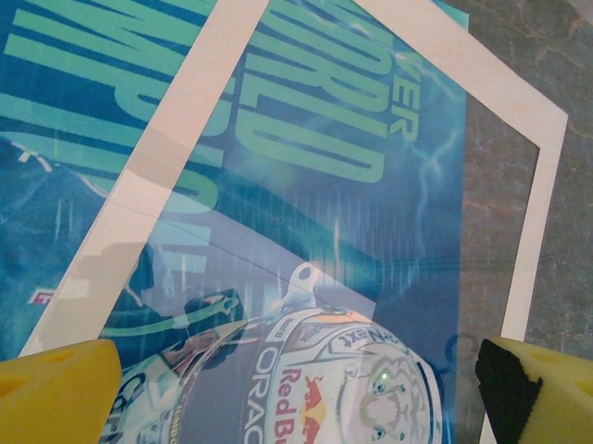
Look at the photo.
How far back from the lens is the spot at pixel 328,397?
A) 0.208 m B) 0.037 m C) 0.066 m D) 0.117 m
A) 0.208 m
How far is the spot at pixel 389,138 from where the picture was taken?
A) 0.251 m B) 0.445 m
A) 0.251 m
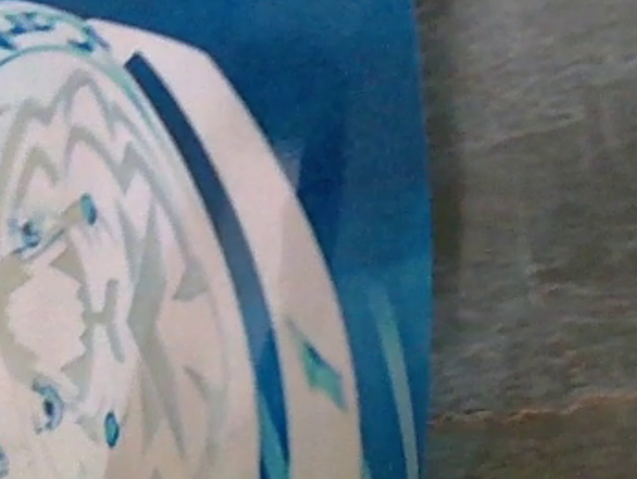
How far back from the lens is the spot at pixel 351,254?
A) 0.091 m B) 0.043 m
A) 0.091 m
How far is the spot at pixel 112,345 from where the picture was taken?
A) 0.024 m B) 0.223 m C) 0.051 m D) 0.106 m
D) 0.106 m
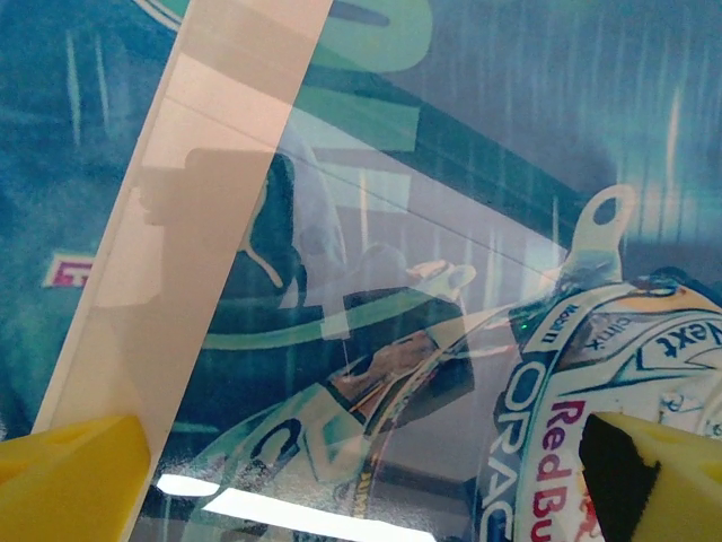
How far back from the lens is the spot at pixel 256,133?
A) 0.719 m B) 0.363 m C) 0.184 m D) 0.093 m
D) 0.093 m
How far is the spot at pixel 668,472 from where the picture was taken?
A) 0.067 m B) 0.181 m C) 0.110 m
A) 0.067 m
